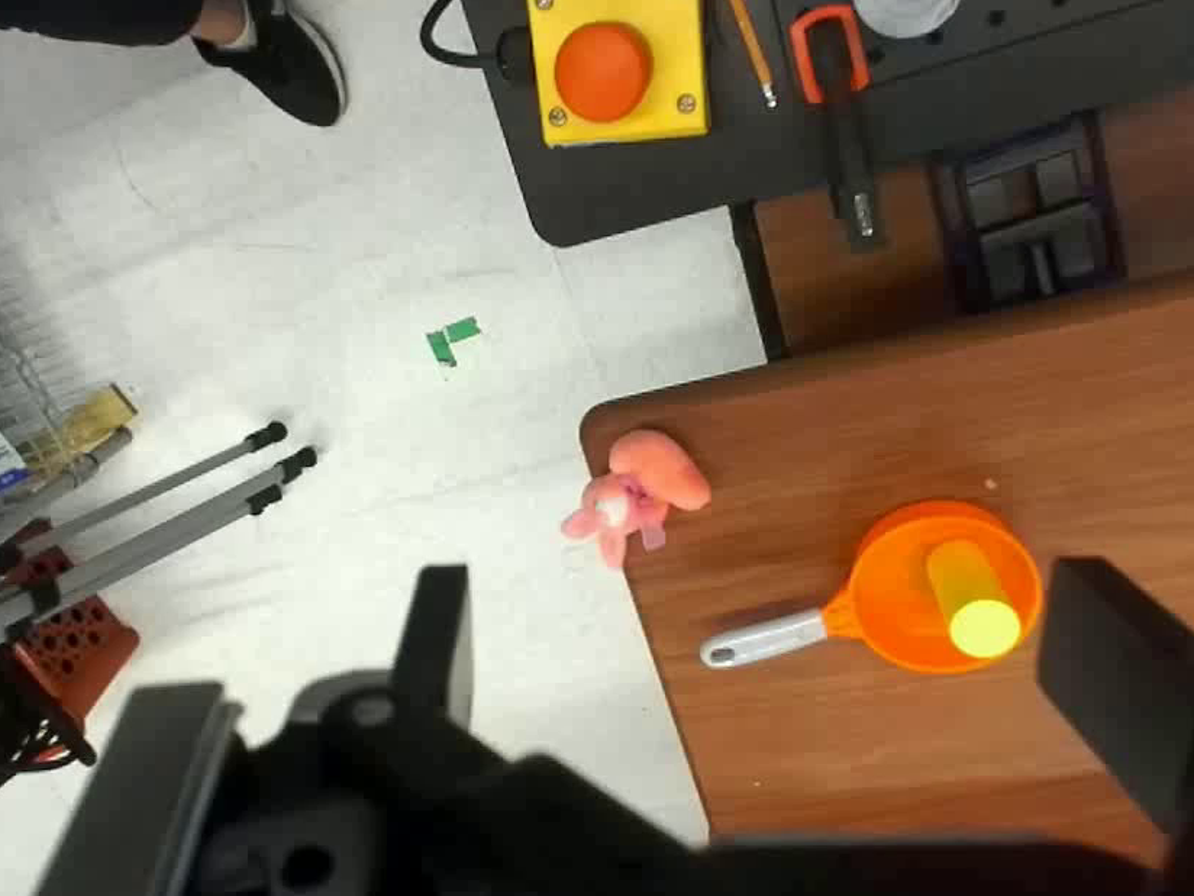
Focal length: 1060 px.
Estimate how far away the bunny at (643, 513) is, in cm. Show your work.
Real size ≈ 4.6 cm
Opposite edges: (607, 471), (664, 536)
Apparent size = √((664 - 607)² + (536 - 471)²) = 86 px
Depth = focal length · real size / apparent size = 1060 · 4.6 / 86 = 56.7 cm
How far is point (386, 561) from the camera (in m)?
1.590
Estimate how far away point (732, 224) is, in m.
1.222
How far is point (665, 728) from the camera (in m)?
1.656
